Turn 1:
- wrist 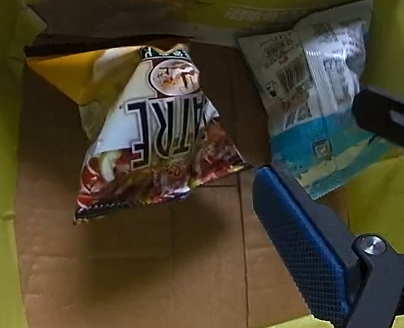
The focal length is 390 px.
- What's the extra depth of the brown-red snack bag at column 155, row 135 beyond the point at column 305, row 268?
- Approx. 9.3 cm
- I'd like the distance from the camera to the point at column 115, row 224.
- Approx. 24.1 cm
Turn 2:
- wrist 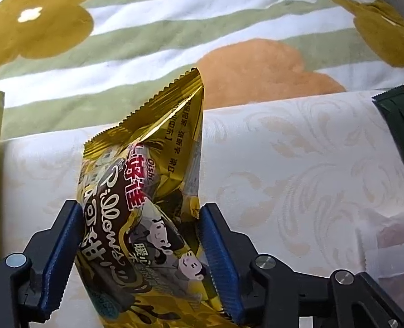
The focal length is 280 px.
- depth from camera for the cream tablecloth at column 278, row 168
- Approx. 16.1 cm
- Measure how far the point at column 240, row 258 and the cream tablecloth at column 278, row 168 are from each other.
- Approx. 8.7 cm
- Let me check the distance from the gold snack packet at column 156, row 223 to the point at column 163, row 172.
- Approx. 2.1 cm
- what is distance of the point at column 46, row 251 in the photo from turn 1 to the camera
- Approx. 21.9 cm
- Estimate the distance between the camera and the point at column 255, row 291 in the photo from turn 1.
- Approx. 26.4 cm
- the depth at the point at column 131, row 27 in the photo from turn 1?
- Approx. 26.3 cm
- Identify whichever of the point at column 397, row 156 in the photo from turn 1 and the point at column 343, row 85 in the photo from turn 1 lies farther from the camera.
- The point at column 397, row 156 in the photo from turn 1
